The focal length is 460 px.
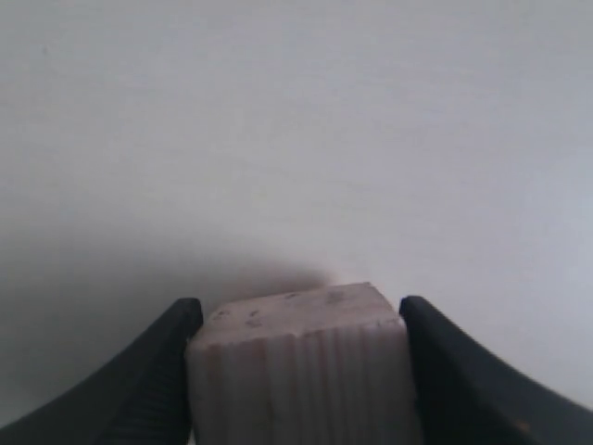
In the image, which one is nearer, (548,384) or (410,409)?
(410,409)

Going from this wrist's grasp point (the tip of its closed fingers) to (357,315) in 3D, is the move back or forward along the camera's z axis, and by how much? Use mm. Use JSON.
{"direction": "back", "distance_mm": 22}

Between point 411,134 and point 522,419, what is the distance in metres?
0.104

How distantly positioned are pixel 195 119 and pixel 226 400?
8.7 cm

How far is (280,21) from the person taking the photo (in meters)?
0.148

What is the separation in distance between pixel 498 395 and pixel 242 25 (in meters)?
0.124

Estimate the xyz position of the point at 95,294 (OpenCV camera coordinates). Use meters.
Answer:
(-0.062, 0.028, 0.144)

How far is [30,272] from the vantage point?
0.141 m

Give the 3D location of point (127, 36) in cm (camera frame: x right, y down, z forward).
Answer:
(-5.2, -5.2, 14.2)

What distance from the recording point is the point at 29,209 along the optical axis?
14.0 cm

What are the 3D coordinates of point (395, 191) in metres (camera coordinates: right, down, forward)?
(0.034, -0.004, 0.154)

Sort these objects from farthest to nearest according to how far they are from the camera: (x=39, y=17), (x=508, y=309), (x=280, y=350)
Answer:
(x=508, y=309) → (x=39, y=17) → (x=280, y=350)

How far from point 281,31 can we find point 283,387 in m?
0.108

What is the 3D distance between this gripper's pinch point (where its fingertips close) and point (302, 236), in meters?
0.039

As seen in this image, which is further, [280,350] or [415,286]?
[415,286]

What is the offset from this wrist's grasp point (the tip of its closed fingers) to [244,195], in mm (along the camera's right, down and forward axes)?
(-18, -37, 28)

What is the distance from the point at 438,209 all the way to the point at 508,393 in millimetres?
89

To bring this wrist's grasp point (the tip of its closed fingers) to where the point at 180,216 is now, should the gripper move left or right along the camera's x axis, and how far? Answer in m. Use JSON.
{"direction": "left", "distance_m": 0.038}

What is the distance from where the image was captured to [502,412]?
0.223 ft

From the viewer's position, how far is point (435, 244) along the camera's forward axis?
15.7 cm

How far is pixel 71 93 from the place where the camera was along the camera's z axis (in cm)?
14.1

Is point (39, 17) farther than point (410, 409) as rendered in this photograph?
Yes

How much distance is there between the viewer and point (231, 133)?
0.147 metres

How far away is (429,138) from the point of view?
0.155 m

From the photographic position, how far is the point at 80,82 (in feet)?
0.462

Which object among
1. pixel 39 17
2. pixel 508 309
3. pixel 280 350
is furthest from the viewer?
pixel 508 309

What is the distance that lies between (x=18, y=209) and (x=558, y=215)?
0.177m
